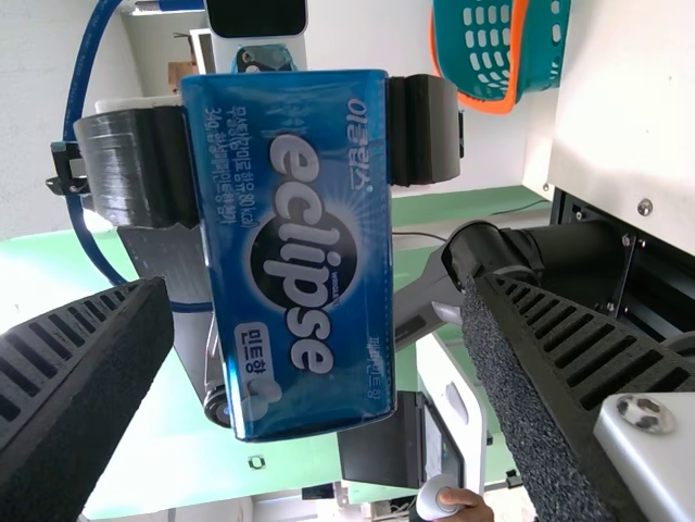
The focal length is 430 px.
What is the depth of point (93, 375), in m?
0.08
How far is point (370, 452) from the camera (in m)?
1.33
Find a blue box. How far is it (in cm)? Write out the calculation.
Position in the image: (292, 381)
Endpoints: (284, 73), (293, 437)
Span in the image = sqrt((293 - 284)^2 + (437 - 73)^2) = 364 px
True span: about 7.6 cm
Distance = focal length * true span / span in the image = 430 * 7.6 / 364 = 9.0 cm
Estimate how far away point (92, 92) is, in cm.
353.4
